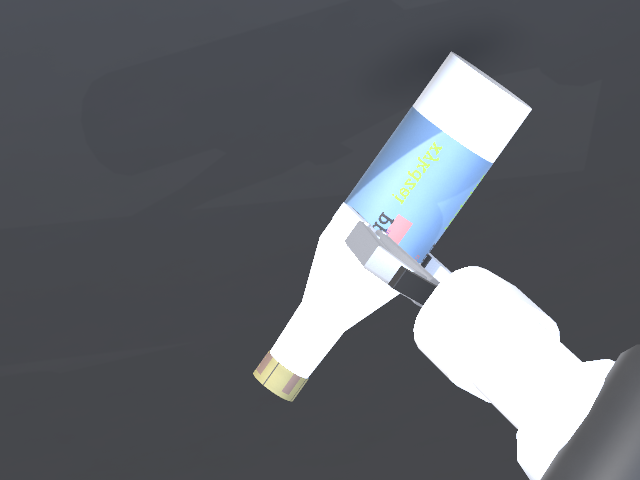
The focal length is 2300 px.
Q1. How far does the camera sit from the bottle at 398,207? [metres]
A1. 1.37

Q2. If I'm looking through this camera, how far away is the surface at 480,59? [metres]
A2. 1.42

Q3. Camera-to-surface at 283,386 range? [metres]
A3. 1.40

